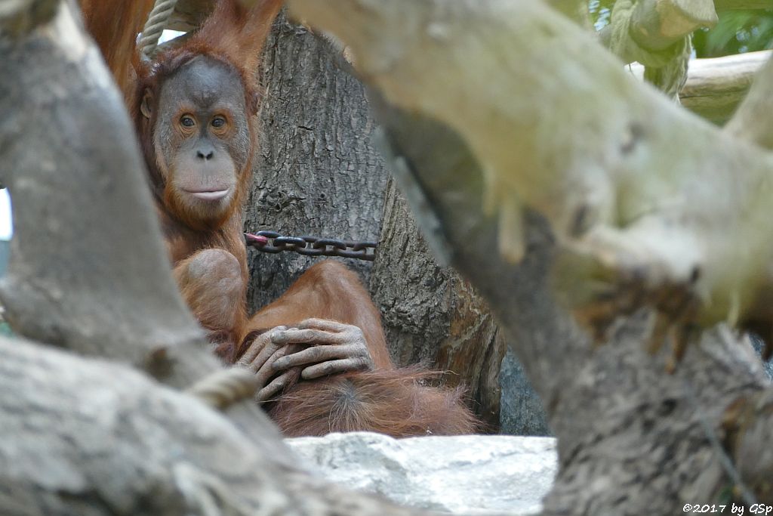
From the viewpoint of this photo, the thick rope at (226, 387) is two hundred twenty-eight centimetres away.
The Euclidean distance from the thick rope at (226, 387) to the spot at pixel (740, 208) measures eighty-eight centimetres.
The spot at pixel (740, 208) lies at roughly two hundred thirty-four centimetres from the camera.
